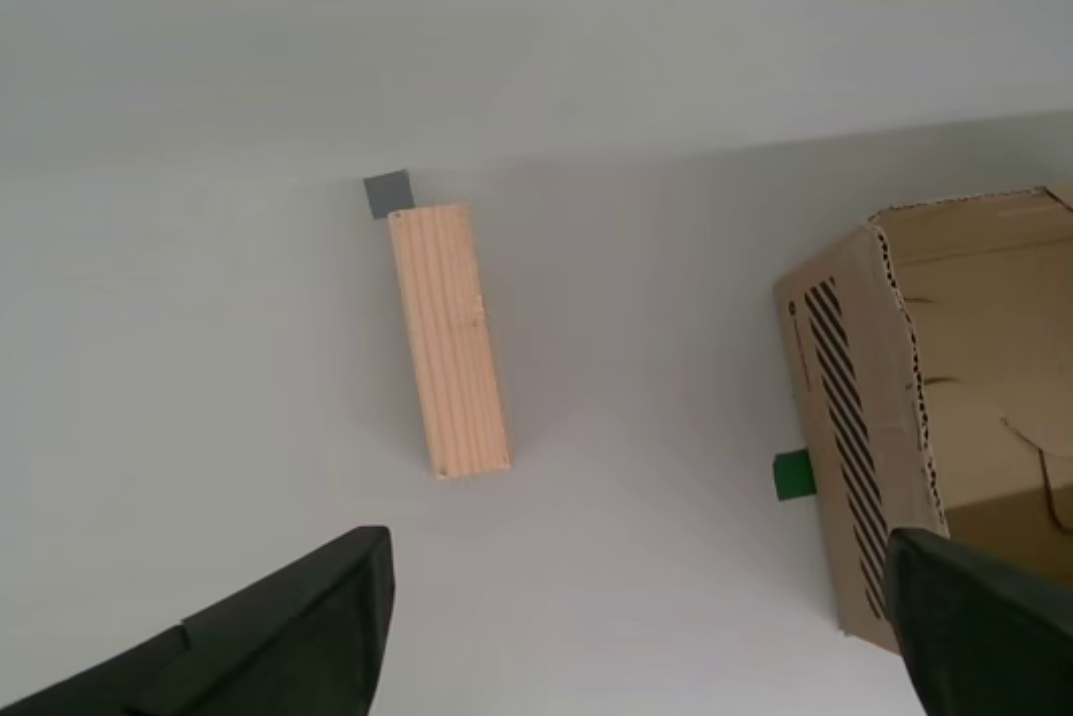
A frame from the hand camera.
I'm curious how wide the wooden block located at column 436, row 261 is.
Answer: about 0.034 metres
